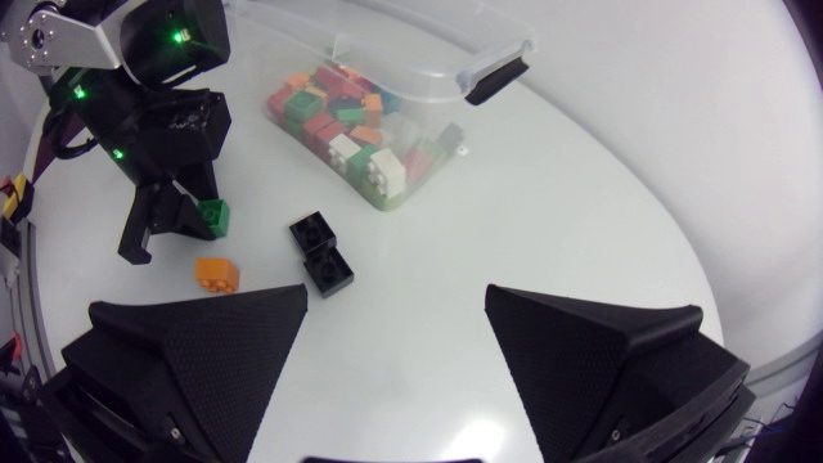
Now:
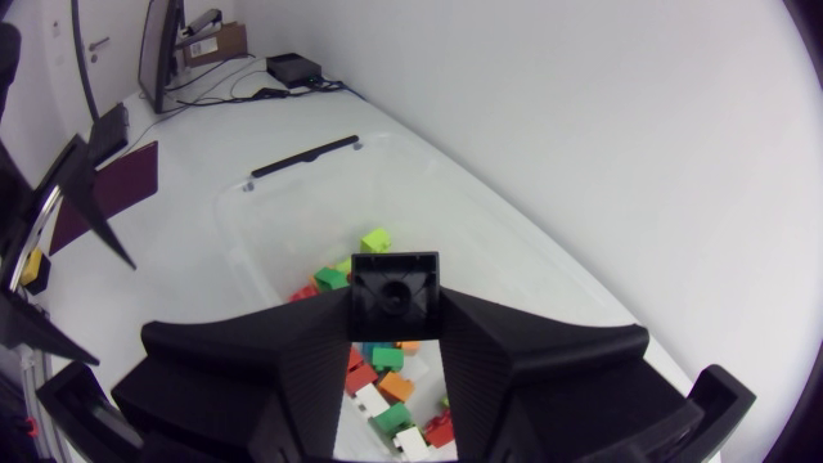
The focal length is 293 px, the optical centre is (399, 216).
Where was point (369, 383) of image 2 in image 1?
[340, 134]
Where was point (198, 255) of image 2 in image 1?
hidden
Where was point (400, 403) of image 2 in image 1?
[371, 145]
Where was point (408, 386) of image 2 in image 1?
[377, 135]
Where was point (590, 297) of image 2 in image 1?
[537, 107]
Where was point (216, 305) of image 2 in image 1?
hidden
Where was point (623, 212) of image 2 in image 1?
[551, 35]
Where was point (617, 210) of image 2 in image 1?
[546, 34]
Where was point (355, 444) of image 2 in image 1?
[334, 201]
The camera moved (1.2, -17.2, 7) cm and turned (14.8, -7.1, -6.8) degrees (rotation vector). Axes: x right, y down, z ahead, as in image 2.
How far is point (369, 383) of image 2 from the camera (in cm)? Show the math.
In image 1: (340, 134)
Lens distortion: too large to triangulate
Depth by eye ≈ 24.6 cm
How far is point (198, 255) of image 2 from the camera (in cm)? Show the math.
In image 1: hidden, so can't triangulate
Depth by eye ≈ 35.3 cm
